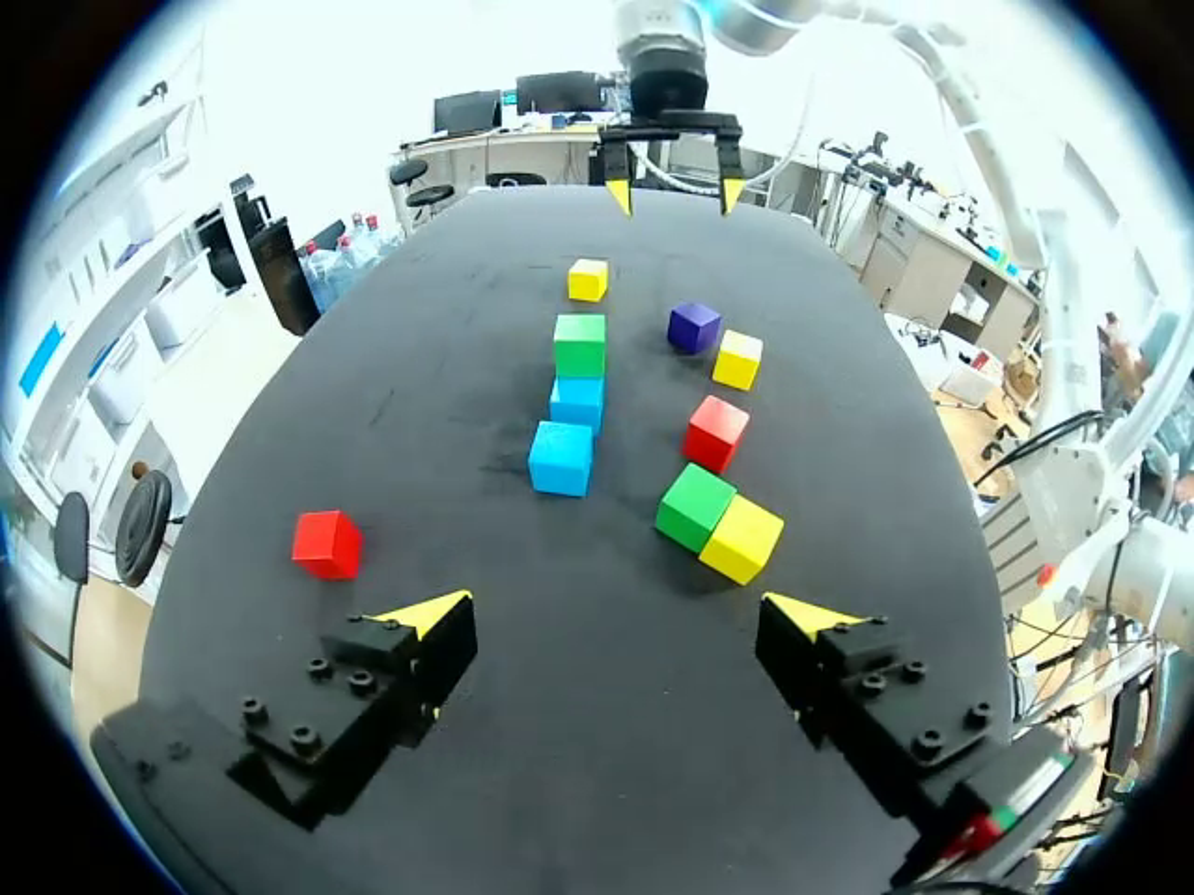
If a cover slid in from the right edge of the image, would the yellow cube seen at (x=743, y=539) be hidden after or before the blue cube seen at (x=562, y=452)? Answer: before
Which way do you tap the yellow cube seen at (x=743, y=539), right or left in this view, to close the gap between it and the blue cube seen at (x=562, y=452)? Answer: left
